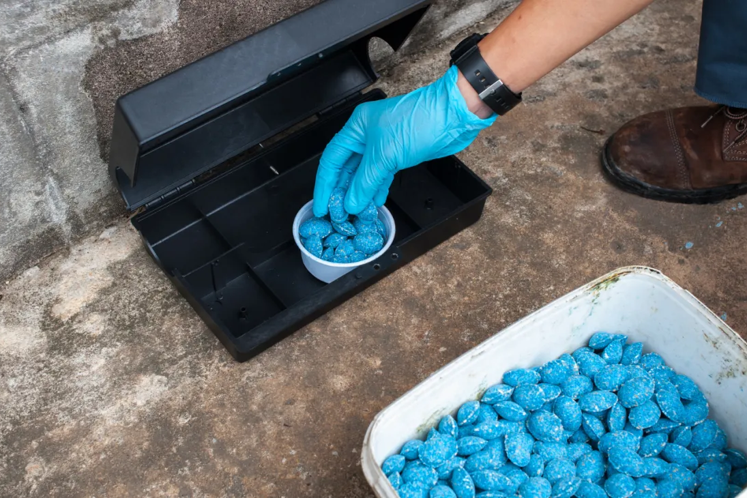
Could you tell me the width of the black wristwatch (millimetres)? 22
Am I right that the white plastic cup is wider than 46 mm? Yes.
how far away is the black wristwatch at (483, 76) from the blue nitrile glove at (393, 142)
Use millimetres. 93
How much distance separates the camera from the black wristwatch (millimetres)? 863
